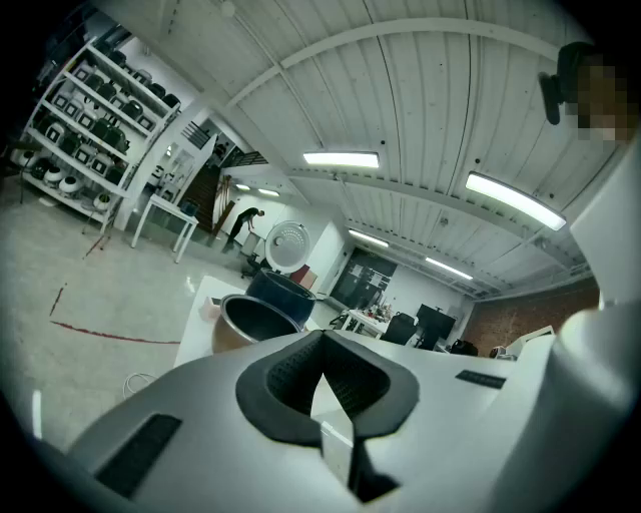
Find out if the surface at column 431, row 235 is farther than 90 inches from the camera Yep.
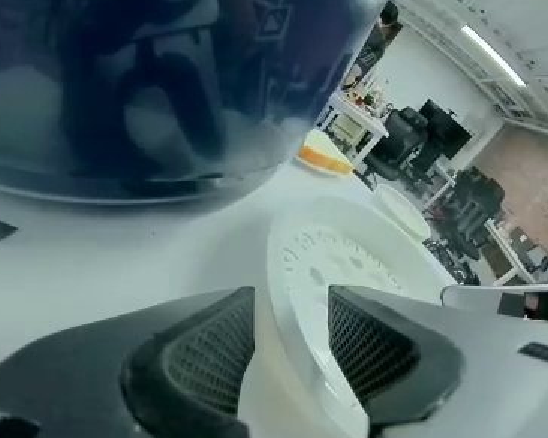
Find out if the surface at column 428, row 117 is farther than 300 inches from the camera Nope.
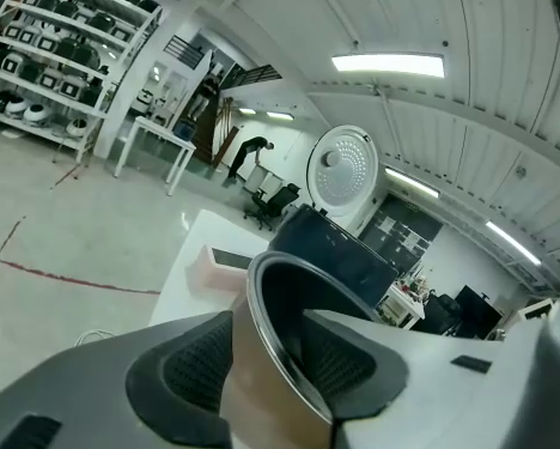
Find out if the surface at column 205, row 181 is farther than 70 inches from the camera Yep.
